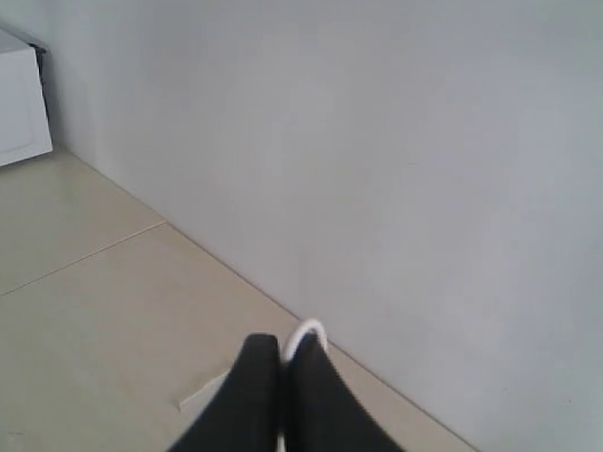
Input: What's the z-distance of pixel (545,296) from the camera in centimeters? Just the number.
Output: 61.3
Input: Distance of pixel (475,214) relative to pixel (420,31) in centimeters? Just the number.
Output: 20.5
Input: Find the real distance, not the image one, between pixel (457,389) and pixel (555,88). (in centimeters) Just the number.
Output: 42.0
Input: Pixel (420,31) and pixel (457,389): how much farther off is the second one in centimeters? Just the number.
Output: 17.5
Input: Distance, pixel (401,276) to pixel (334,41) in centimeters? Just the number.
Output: 31.1
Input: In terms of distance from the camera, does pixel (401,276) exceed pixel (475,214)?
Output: yes
